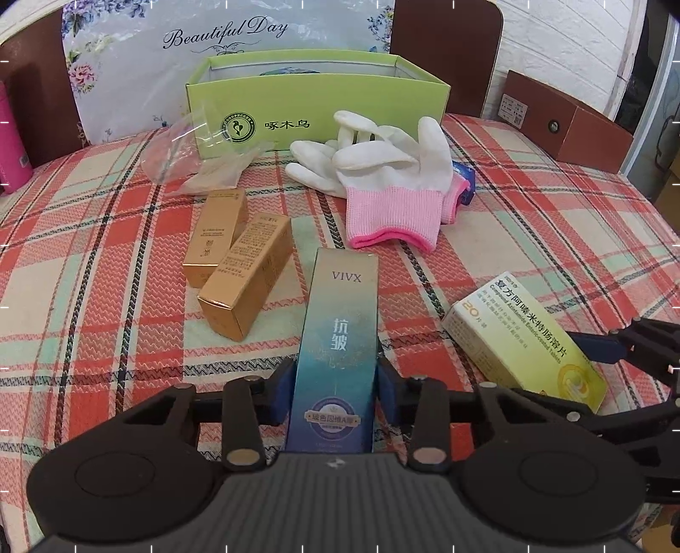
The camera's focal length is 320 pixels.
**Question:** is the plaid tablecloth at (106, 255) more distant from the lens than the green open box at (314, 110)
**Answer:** no

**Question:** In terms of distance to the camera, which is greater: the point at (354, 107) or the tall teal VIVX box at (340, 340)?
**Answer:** the point at (354, 107)

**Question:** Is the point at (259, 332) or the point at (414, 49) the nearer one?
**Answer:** the point at (259, 332)

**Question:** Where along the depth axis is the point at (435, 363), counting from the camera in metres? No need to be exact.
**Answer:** 0.18 meters

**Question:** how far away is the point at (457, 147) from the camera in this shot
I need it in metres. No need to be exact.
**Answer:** 0.37 meters

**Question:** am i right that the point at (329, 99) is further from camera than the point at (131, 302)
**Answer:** yes

